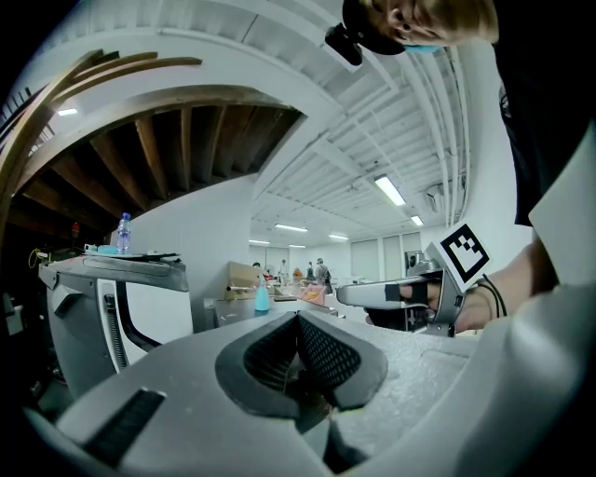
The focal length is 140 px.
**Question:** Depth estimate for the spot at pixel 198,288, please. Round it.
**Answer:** 148cm

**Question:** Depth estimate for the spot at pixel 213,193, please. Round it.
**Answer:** 172cm

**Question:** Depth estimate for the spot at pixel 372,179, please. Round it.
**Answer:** 216cm

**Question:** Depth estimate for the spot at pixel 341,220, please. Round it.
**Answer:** 447cm

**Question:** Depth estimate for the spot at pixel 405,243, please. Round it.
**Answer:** 464cm

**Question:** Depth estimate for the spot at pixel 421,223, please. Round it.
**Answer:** 363cm

